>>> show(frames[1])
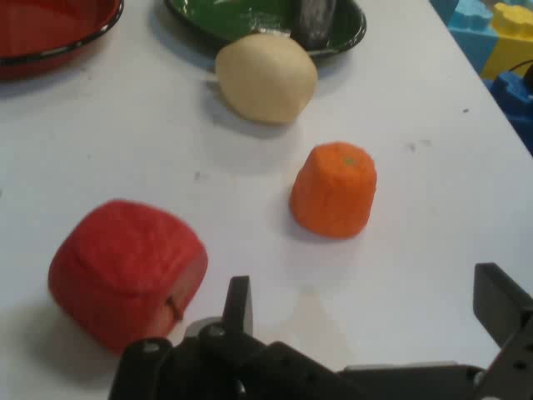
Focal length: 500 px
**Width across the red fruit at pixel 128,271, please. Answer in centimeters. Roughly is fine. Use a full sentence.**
The estimated width of the red fruit at pixel 128,271 is 7 centimetres.

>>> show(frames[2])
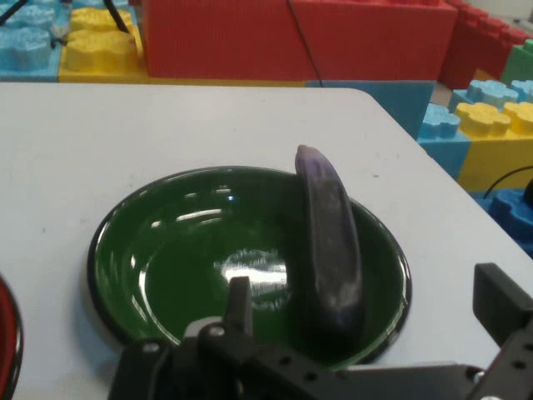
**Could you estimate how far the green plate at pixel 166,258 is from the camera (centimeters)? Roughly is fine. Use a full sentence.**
The green plate at pixel 166,258 sits 38 centimetres from the camera.

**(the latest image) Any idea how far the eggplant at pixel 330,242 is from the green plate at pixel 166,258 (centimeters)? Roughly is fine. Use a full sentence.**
Measured in 3D, the distance from the eggplant at pixel 330,242 to the green plate at pixel 166,258 is 12 centimetres.

